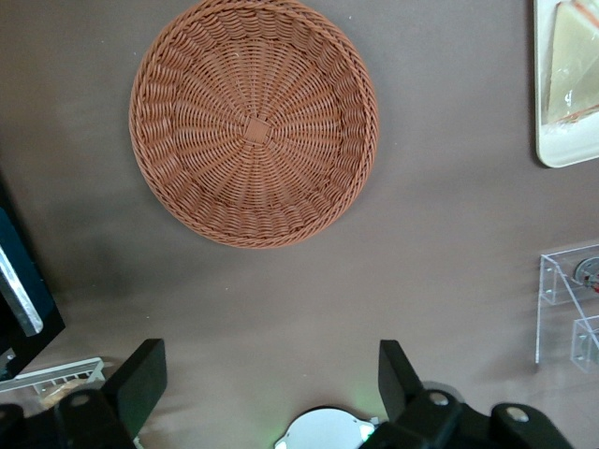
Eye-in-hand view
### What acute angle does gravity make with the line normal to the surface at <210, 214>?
53 degrees.

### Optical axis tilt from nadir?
20 degrees.

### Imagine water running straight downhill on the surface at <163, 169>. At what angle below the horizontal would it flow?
58 degrees.

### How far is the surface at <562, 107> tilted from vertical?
88 degrees.

